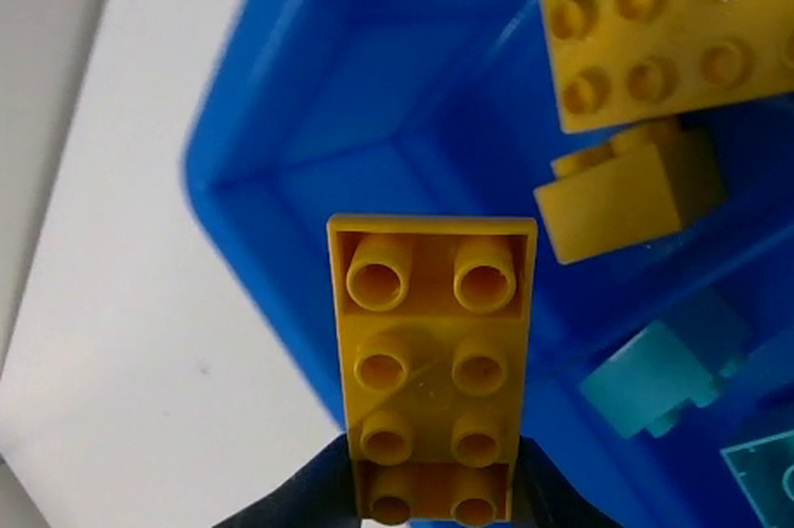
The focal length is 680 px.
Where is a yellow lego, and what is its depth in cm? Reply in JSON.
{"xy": [434, 290], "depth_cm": 11.2}
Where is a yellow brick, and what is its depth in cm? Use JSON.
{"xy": [625, 192], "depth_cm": 14.7}
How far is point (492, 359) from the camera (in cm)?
11.8
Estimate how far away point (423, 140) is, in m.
0.21
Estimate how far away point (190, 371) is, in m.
0.39
